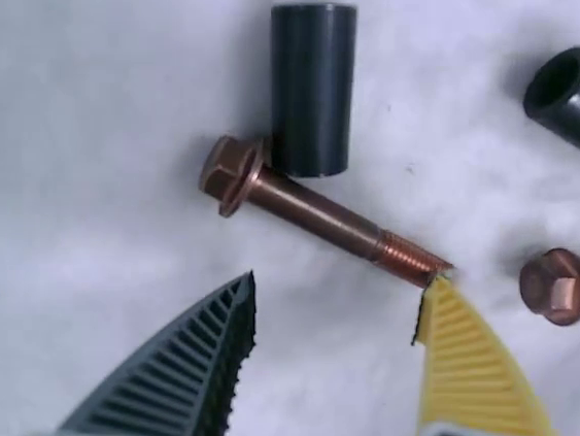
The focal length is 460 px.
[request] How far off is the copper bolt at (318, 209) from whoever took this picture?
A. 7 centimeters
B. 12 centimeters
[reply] B
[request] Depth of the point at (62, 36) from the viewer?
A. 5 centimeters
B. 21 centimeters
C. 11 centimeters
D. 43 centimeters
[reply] C
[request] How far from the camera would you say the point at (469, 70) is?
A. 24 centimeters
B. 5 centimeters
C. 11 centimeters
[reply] C
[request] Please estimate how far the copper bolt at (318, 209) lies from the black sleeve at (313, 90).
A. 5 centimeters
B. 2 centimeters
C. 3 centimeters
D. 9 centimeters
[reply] C
